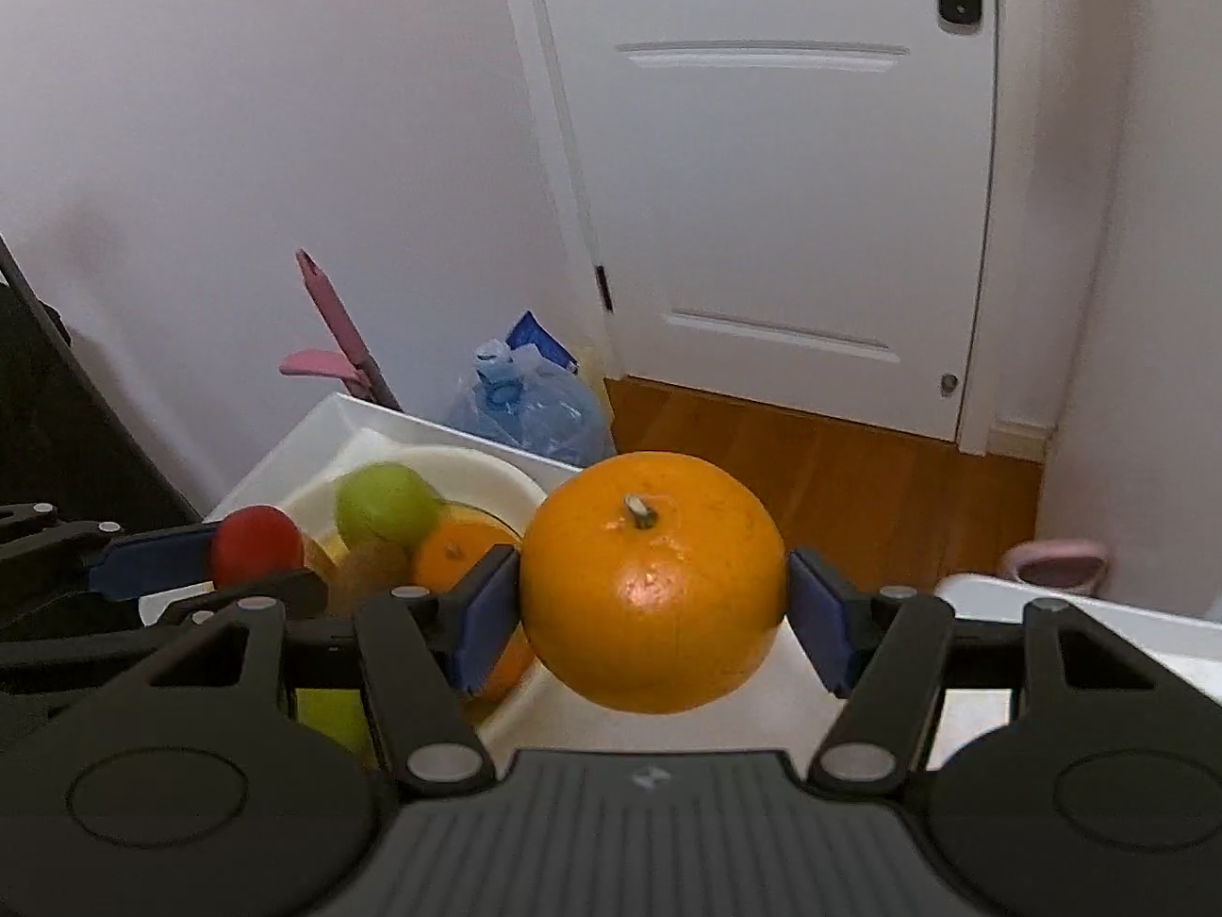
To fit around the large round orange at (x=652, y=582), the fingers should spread 48 mm.
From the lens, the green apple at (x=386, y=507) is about 326 mm away.
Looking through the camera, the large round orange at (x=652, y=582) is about 113 mm away.
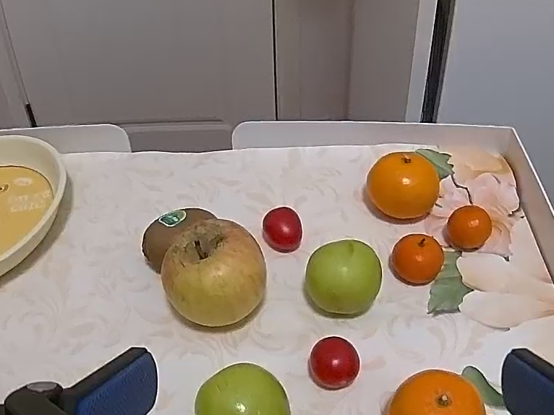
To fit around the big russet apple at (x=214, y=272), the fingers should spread 70 mm.
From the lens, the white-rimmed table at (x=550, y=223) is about 410 mm away.
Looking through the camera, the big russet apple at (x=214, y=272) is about 334 mm away.
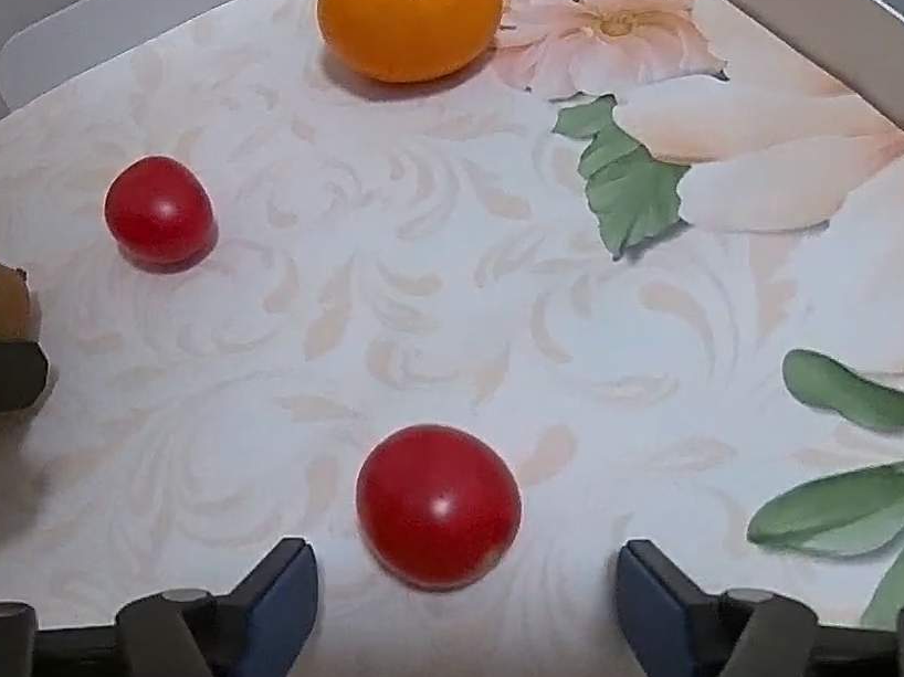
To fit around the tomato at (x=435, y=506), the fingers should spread 33 mm.
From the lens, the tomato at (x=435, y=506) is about 153 mm away.
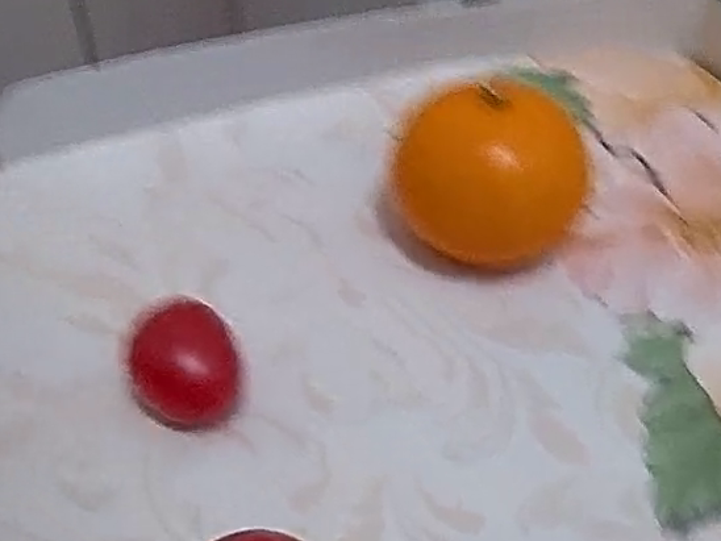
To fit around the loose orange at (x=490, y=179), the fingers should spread 60 mm.
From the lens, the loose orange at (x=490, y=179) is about 262 mm away.
